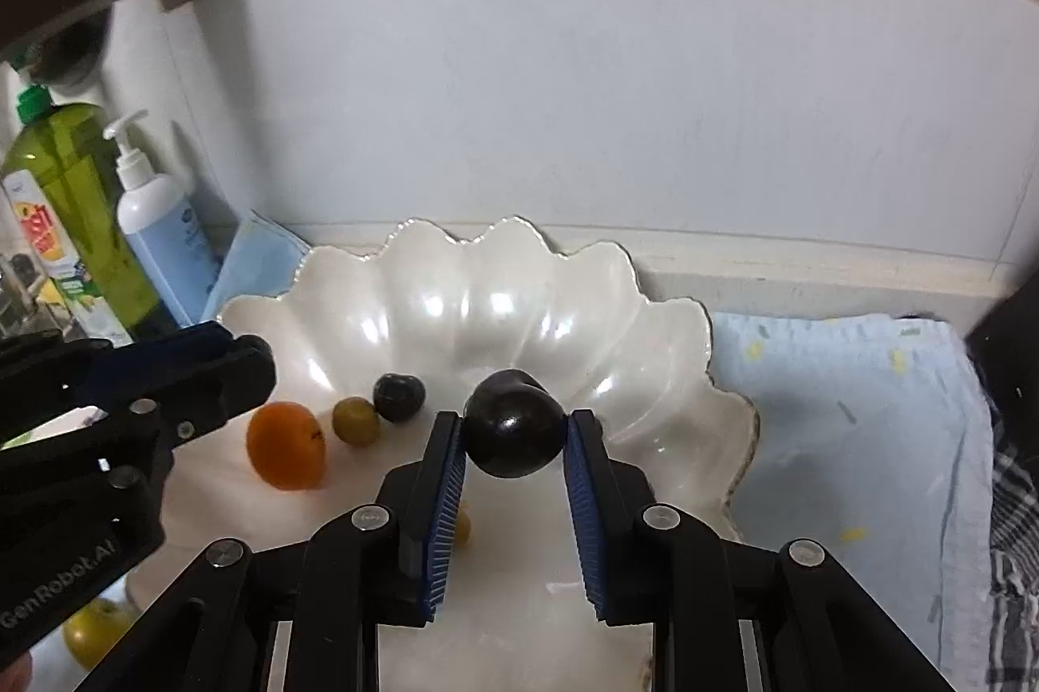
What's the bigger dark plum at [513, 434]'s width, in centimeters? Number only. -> 2.6
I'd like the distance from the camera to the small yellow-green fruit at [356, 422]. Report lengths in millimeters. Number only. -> 240
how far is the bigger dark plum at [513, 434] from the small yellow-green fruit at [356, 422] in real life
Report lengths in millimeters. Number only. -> 158
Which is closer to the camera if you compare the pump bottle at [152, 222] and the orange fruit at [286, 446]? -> orange fruit
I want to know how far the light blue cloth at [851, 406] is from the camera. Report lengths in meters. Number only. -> 0.219
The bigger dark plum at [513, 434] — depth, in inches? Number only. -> 4.3
